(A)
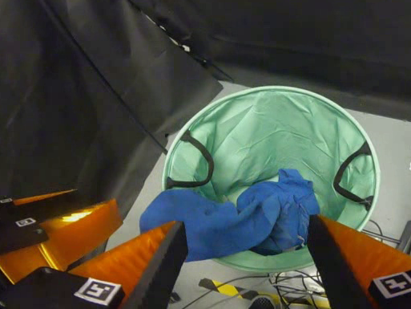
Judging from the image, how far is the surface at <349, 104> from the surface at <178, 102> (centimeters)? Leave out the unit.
76.1
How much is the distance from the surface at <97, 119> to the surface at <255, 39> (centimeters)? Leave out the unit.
67.9
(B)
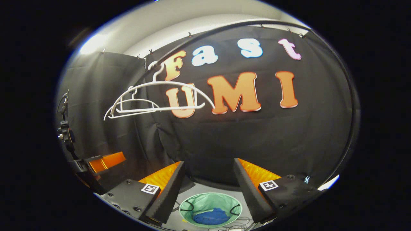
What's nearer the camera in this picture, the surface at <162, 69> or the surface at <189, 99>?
surface at <162, 69>
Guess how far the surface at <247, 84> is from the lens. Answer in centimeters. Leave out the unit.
68.1
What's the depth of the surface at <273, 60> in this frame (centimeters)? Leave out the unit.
56.7
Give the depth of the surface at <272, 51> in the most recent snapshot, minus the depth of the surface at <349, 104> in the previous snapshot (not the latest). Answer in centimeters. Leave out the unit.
-37.1
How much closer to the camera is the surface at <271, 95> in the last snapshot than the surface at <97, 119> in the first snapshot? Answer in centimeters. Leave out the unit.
26.3
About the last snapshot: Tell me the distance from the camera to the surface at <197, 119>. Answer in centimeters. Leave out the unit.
88.4
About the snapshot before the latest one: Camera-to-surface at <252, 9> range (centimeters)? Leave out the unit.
70.2
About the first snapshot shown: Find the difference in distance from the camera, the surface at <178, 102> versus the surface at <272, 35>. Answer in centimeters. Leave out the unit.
37.6
